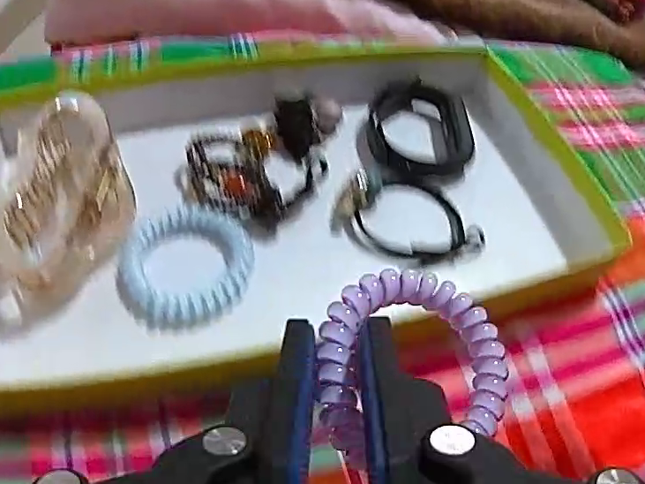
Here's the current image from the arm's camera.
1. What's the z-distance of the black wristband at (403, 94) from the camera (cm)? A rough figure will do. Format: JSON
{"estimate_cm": 29}
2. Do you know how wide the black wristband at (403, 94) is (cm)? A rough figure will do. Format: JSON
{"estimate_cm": 5}
